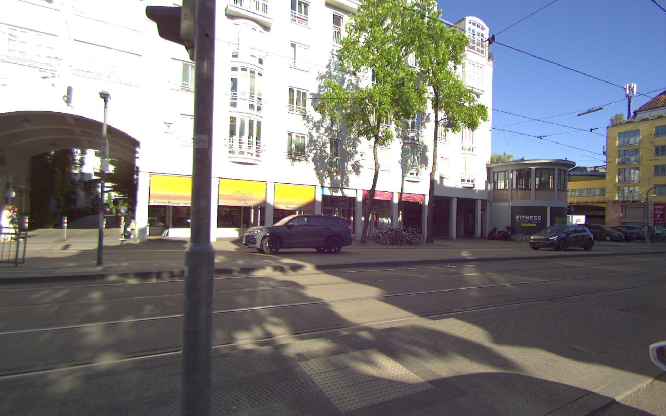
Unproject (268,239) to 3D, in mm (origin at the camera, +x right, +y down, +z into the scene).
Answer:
(-2707, 1120, 13846)

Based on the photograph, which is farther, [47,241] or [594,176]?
[594,176]

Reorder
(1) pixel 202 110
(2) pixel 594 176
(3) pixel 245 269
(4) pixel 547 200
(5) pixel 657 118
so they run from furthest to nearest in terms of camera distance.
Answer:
(2) pixel 594 176 → (5) pixel 657 118 → (4) pixel 547 200 → (3) pixel 245 269 → (1) pixel 202 110

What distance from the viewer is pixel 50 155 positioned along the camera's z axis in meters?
24.5

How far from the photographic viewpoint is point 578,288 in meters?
8.14

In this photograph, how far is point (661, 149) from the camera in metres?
49.1

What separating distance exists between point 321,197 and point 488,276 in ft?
57.9

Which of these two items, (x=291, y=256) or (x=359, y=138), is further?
(x=359, y=138)

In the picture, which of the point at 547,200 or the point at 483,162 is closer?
the point at 547,200

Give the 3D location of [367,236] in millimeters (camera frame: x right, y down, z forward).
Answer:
(2416, 1874, 25896)

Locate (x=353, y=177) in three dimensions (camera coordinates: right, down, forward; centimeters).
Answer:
(129, -224, 2395)

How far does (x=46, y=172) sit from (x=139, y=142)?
13121 millimetres

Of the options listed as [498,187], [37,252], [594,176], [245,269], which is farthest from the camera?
[594,176]

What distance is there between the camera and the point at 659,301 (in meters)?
6.33

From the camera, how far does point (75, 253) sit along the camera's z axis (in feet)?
38.3

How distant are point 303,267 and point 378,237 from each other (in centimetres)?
1235

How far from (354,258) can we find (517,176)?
29809 mm

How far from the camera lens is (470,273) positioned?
992 centimetres

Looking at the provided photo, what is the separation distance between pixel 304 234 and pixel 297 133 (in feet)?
31.0

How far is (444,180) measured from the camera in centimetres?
2866

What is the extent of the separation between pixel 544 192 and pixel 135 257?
2986 centimetres

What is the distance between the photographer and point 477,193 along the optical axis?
30.9m

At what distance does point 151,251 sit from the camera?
42.9 ft
